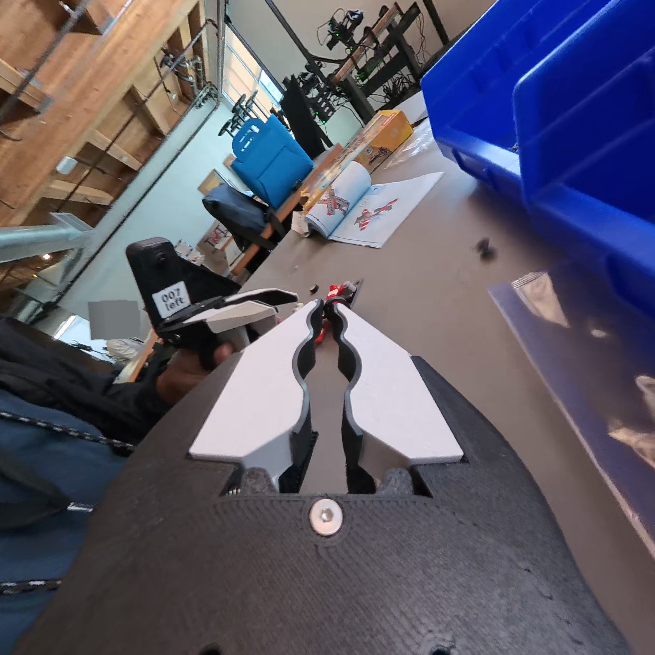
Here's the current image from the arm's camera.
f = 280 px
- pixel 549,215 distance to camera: 139 mm
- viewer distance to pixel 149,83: 4861 mm
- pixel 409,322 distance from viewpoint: 241 mm
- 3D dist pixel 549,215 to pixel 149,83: 7115 mm
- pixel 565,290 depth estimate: 162 mm
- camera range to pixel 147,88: 4871 mm
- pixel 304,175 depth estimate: 1328 mm
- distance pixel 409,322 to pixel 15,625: 337 mm
